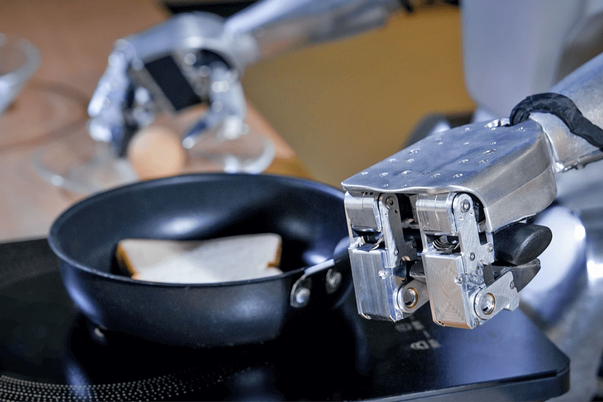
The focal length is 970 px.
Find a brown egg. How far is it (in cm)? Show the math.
Position in the image: (156, 153)
Endpoints: (128, 147), (185, 159)
Size in the image = √((185 − 128)² + (159 − 147)²) = 58 px
Real size ≈ 5.5 cm
Distance from the camera = focal length × real size / size in the image = 970 × 5.5 / 58 = 92.0 cm
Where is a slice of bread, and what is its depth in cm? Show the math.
Position in the image: (201, 258)
Endpoints: (118, 261), (280, 256)
Size in the image = √((280 − 118)² + (261 − 256)²) = 162 px
Real size ≈ 11.0 cm
Distance from the camera = focal length × real size / size in the image = 970 × 11.0 / 162 = 65.9 cm
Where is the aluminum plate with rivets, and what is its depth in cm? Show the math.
Position in the image: (471, 169)
Endpoints: (341, 184), (551, 169)
Size in the image = √((551 − 341)² + (184 − 169)²) = 211 px
Real size ≈ 10.5 cm
Distance from the camera = focal length × real size / size in the image = 970 × 10.5 / 211 = 48.3 cm
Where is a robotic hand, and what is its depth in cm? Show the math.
Position in the image: (172, 79)
Endpoints: (88, 112), (257, 47)
Size in the image = √((257 − 88)² + (112 − 47)²) = 181 px
Real size ≈ 17.8 cm
Distance from the camera = focal length × real size / size in the image = 970 × 17.8 / 181 = 95.4 cm
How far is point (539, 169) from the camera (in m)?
0.494
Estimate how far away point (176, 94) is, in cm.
95.6
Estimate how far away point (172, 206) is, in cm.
71.9
